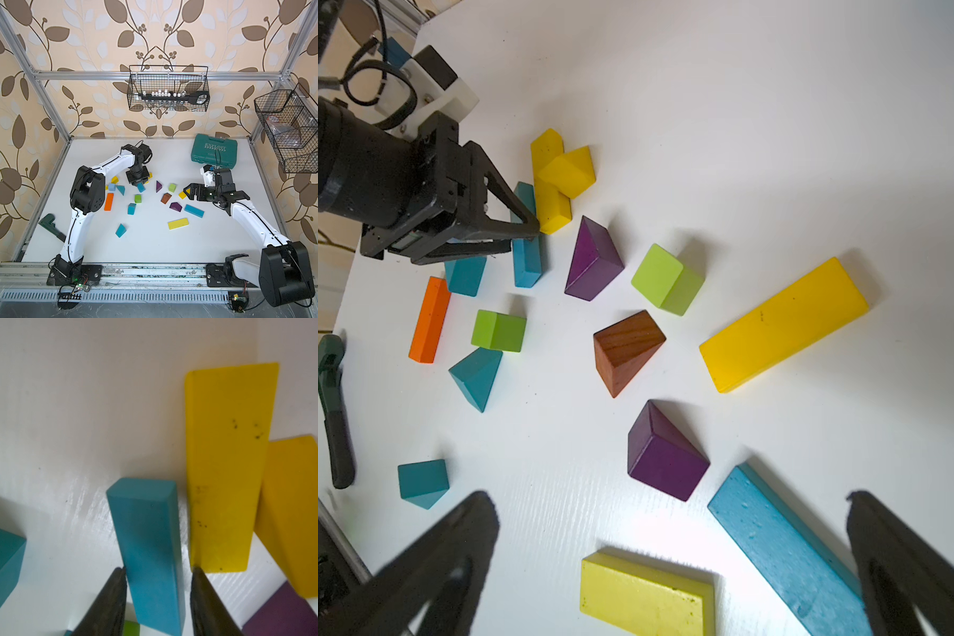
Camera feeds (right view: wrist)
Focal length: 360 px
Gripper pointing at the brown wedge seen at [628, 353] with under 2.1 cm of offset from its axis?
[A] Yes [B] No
B
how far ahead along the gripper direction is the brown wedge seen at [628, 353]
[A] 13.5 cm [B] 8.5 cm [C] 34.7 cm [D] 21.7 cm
A
